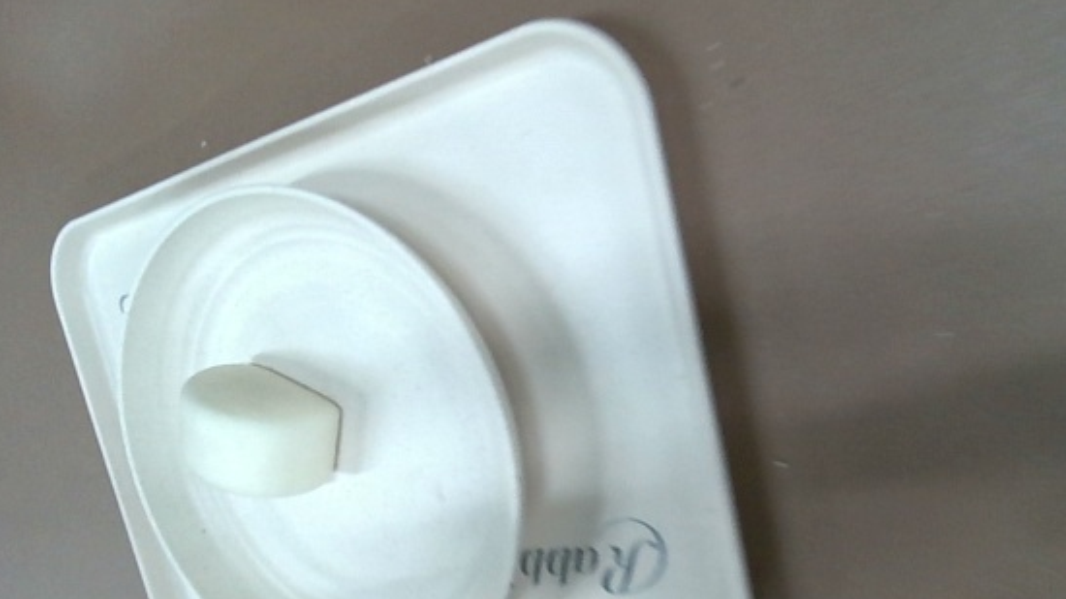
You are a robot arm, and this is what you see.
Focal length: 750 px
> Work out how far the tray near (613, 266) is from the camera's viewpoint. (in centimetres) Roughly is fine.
24 centimetres
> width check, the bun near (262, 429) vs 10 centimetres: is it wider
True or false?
false
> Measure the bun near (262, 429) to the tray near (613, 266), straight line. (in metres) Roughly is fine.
0.14 metres
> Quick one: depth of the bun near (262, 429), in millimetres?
277 millimetres
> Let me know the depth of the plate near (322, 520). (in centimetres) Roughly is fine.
32 centimetres
